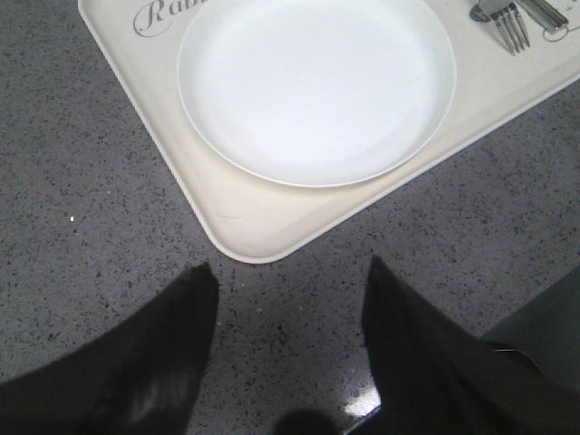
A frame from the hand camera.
I'm trying to tell which is farther from the camera, the spot at [289, 64] or the spot at [227, 227].
=> The spot at [289, 64].
The spot at [95, 404] is how far from the camera, in cm?
=> 6.3 centimeters.
Work out how far the spot at [432, 247] is from the camera's viewpoint. (in cm)
=> 26.8 centimeters.
